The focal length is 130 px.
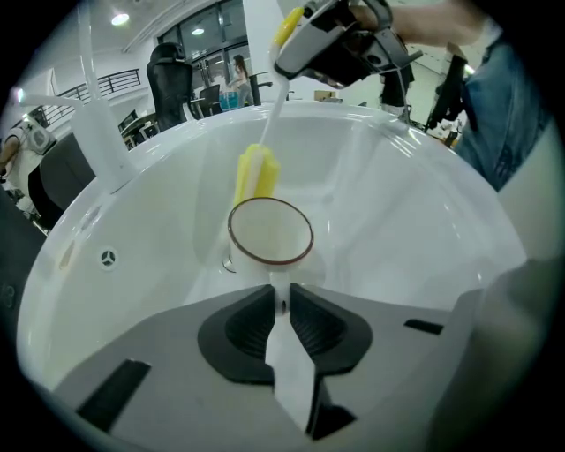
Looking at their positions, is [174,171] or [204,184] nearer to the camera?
[174,171]

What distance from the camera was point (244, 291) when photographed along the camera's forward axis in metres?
0.094

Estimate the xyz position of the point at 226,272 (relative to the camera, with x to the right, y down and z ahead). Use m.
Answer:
(-0.086, 0.083, 0.199)

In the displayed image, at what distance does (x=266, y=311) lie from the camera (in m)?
0.093

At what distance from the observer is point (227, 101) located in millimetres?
2555

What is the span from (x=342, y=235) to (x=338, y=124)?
0.194m

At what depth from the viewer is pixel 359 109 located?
188 millimetres

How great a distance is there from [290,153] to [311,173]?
58mm

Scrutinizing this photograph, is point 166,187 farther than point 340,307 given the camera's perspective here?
Yes

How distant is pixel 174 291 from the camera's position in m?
0.151

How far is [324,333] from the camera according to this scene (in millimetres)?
64

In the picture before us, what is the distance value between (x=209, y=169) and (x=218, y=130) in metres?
0.090

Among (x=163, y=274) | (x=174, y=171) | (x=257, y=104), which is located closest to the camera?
(x=163, y=274)

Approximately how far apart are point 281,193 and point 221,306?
0.241m

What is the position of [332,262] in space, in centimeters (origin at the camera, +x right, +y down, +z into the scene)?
(8.1, 6.4, 19.2)

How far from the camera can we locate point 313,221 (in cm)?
23.7

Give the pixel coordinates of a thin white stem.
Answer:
(276,109)

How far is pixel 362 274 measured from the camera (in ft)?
0.476
